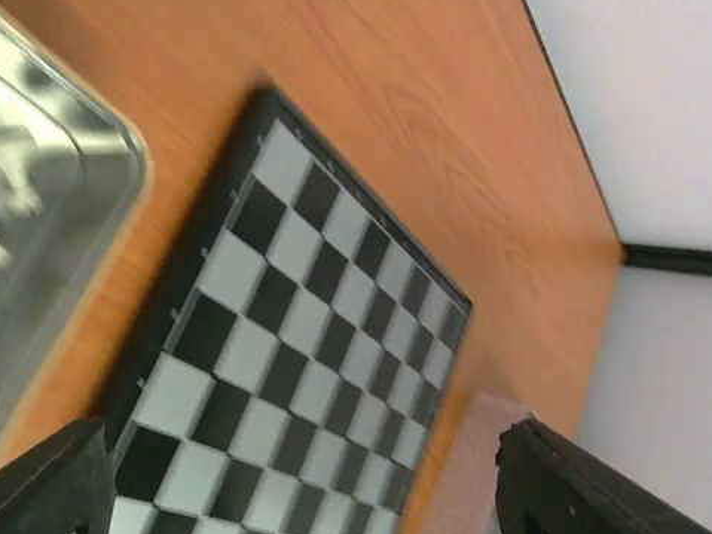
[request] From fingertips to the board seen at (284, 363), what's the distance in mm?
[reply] approx. 228 millimetres
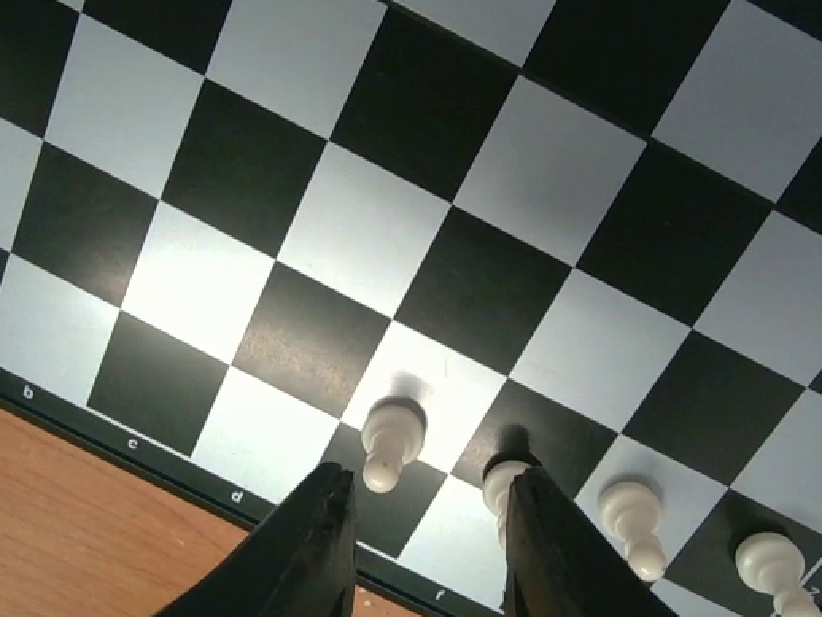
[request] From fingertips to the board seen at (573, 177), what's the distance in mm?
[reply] approx. 76 millimetres
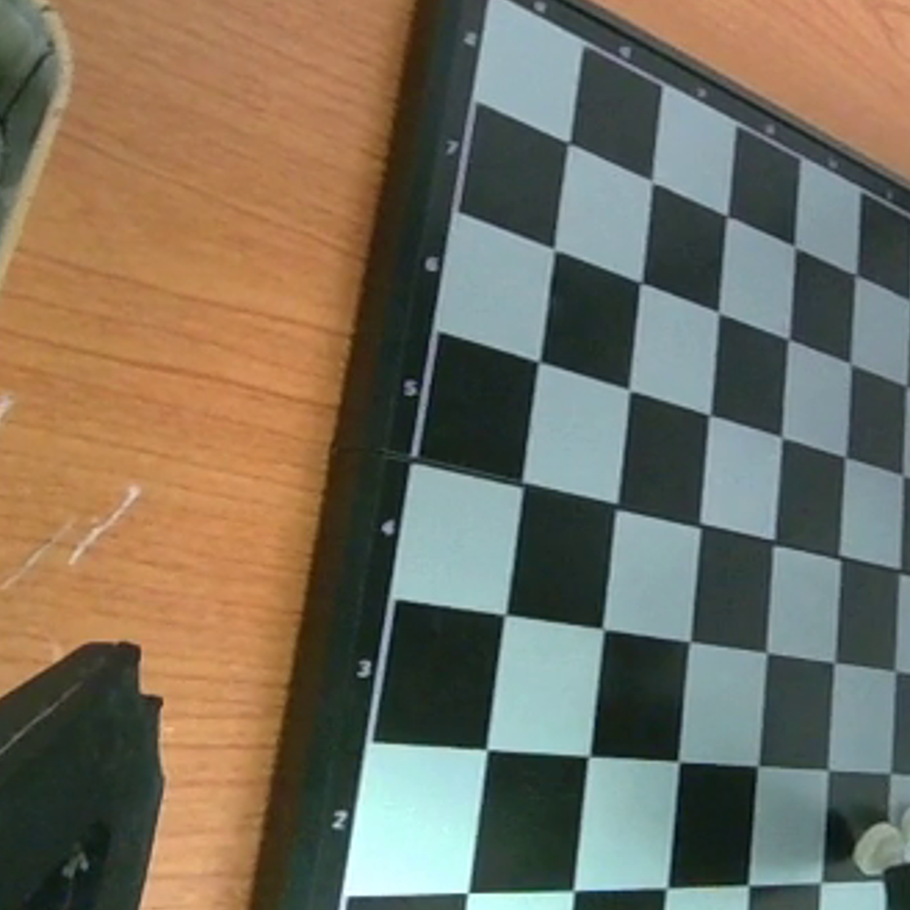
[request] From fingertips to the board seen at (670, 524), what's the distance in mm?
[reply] approx. 213 millimetres
